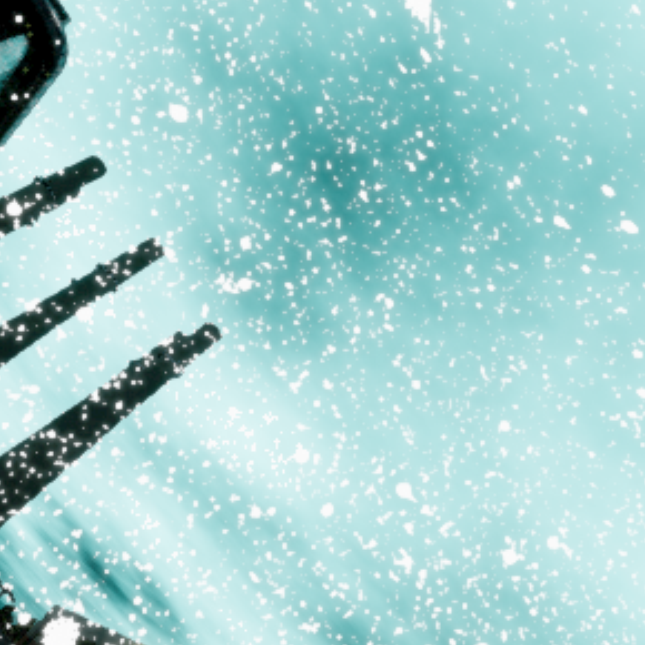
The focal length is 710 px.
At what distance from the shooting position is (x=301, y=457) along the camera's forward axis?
7.82 meters

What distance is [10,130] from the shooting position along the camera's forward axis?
2418 centimetres

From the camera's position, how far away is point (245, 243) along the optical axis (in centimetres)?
1169

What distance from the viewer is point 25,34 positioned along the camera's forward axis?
63.2ft

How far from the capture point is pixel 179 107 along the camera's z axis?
628cm
